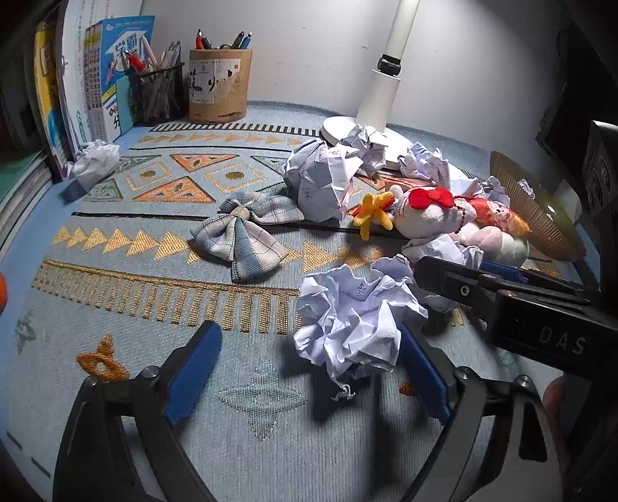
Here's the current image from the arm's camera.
How far into the scene is pixel x=158, y=197, counting from the camera (mm)? Leave out the unit.
184

What distance is pixel x=360, y=405 from the camera at (mm)? Leave out the unit.
110

What's the distance to pixel x=378, y=122 from the camera position (mm)? Leave out the unit.
318

As seen in the photo, which lies farther from the camera: pixel x=481, y=122 or pixel x=411, y=70?
pixel x=481, y=122

Determine whether pixel x=110, y=189 is positioned farther from the camera than pixel x=296, y=454. Return a boolean.
true

